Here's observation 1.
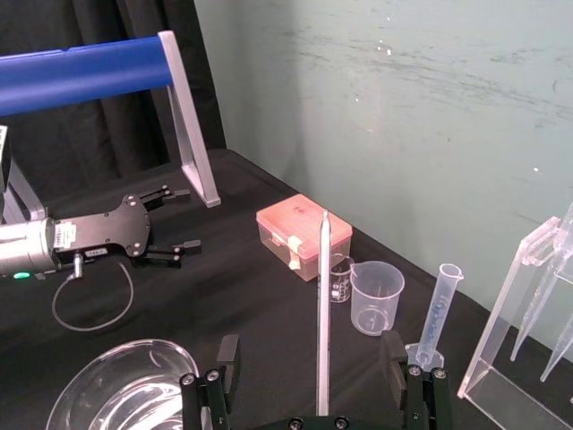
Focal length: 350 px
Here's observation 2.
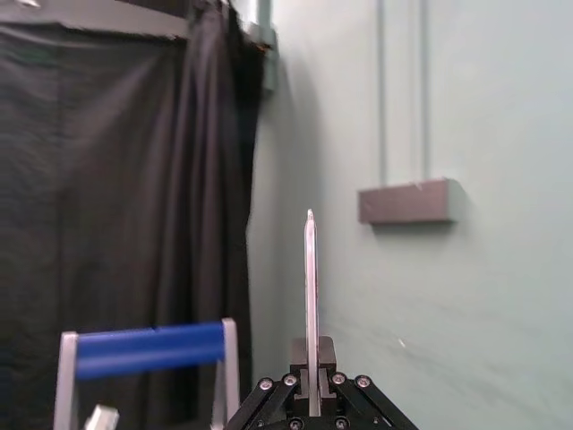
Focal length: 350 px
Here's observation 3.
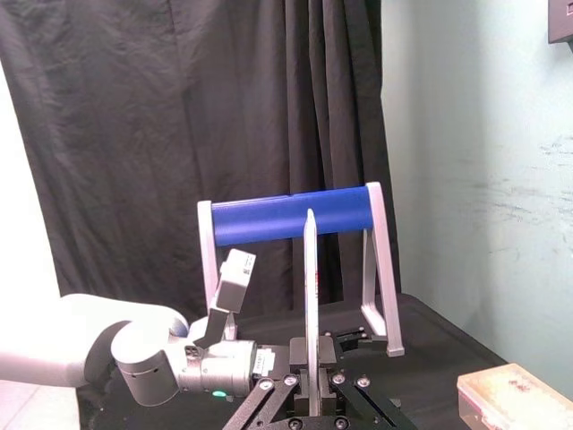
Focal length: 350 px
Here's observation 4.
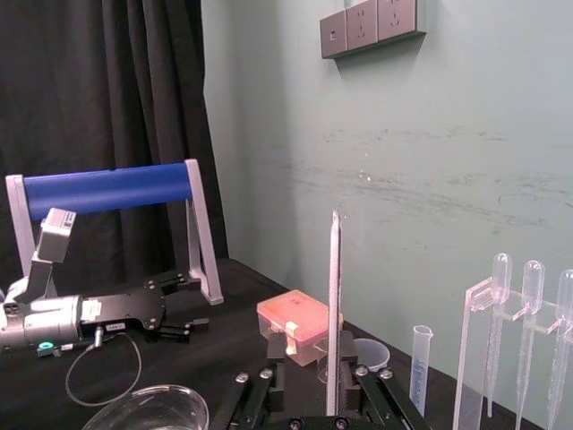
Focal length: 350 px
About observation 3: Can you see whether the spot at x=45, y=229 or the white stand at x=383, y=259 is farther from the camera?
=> The spot at x=45, y=229
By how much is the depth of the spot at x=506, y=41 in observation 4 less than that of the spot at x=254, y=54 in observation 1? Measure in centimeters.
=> 52.6 cm
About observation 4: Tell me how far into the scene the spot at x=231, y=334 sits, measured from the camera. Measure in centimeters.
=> 58.6 cm
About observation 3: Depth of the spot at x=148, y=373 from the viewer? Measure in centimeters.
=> 35.7 cm
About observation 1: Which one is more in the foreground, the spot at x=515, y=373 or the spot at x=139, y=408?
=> The spot at x=139, y=408
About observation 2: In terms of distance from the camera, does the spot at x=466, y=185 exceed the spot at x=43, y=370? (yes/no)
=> No
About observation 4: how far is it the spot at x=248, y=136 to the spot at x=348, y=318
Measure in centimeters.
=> 70.7 cm
